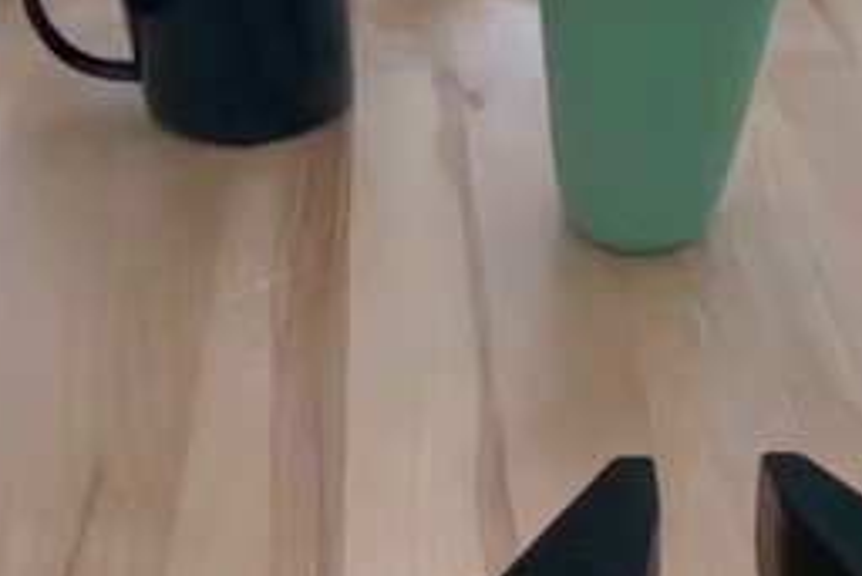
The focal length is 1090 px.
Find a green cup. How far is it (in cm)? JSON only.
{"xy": [661, 38], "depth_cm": 33.1}
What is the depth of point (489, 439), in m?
0.331
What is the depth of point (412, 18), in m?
0.532
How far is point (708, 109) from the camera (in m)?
0.356
